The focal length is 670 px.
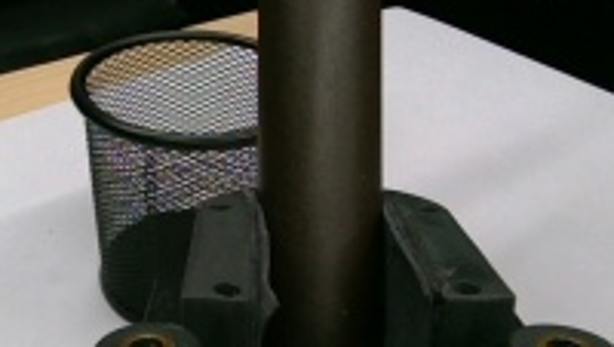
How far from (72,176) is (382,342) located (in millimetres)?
299

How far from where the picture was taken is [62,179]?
0.355 meters

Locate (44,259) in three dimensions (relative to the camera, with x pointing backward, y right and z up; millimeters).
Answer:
(-302, -123, -40)

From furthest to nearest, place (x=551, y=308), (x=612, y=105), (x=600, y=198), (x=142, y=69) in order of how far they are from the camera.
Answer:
(x=612, y=105) > (x=600, y=198) > (x=551, y=308) > (x=142, y=69)

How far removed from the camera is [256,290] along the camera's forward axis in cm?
7.9

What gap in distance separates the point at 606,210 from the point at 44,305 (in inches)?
12.04

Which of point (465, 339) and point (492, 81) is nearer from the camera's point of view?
point (465, 339)

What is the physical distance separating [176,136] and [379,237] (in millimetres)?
139

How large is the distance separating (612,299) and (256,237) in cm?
28.6

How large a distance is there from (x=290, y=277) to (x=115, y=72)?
201 millimetres

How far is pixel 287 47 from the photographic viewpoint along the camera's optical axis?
0.290ft

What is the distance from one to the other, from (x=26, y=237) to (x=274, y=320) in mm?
256

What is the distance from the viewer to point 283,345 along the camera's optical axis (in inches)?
3.64

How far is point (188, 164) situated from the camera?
0.225 m

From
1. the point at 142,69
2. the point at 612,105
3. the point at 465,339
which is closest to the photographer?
the point at 465,339

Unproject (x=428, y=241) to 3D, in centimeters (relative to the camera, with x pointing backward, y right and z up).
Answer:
(-9.0, 1.6, -0.9)

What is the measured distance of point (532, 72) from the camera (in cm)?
53.9

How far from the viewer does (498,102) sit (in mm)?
486

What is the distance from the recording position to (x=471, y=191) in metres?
0.388

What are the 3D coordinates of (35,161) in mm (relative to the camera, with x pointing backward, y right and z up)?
(-367, -151, 7)

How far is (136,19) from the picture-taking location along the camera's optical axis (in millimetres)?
1110

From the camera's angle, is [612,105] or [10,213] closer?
[10,213]

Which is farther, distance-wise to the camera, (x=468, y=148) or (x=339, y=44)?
(x=468, y=148)
